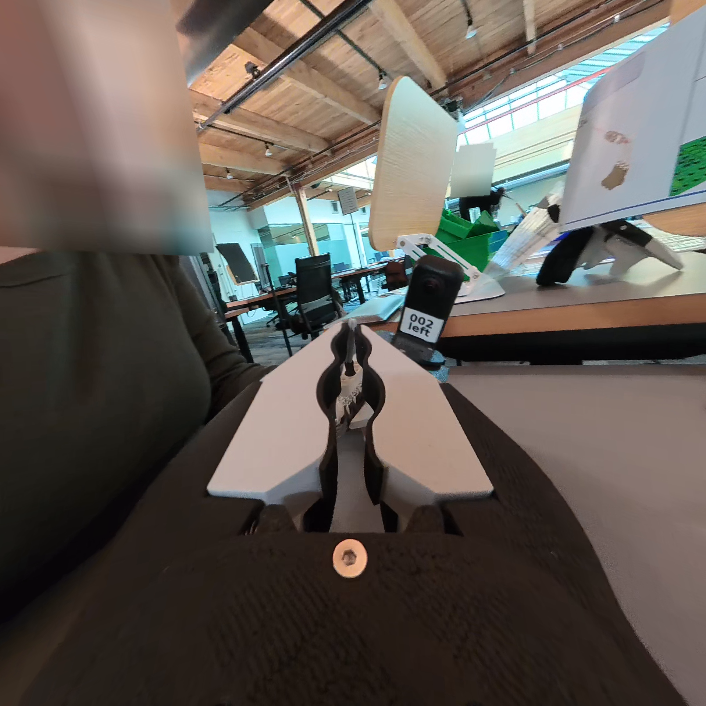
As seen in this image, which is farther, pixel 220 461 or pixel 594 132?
pixel 594 132

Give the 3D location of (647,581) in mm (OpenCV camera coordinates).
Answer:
(149, 115, 150)

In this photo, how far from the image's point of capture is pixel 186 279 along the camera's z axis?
1.296 feet

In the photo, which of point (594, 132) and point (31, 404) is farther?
point (594, 132)

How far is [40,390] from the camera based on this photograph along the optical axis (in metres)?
0.22

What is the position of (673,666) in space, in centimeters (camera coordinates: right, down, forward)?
(13.1, 12.8, 12.1)

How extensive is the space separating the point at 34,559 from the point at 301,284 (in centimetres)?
245.8

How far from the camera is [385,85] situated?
442.5 centimetres

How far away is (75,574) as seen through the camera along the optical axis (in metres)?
0.24

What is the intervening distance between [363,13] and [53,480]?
4847mm

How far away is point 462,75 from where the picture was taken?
14.494 ft

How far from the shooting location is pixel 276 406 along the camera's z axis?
8.7cm

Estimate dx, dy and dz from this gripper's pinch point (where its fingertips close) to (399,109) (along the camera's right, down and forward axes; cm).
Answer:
(6.7, -33.4, 26.8)

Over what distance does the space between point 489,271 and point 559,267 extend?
12.2cm

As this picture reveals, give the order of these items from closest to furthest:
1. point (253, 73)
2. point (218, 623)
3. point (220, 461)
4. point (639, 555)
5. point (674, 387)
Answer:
point (218, 623), point (220, 461), point (639, 555), point (674, 387), point (253, 73)

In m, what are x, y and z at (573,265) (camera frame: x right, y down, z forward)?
(0.338, -0.134, 0.454)

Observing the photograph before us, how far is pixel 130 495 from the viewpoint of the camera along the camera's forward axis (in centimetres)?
27.7

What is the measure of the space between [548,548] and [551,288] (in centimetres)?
52.0

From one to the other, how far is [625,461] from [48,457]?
42.5 cm

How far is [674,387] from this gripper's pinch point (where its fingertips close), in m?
0.34

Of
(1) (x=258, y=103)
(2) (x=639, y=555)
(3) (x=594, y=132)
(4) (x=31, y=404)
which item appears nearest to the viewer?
(2) (x=639, y=555)

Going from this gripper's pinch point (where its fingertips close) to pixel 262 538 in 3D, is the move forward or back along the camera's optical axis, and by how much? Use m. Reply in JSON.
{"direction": "back", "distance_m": 0.101}

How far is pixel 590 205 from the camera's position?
266mm

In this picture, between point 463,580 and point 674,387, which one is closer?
point 463,580

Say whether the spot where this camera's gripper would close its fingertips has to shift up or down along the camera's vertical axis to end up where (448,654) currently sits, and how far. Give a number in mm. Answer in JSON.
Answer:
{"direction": "down", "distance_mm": 55}

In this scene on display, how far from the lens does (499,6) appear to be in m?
3.55

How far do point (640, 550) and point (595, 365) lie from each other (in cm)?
25.6
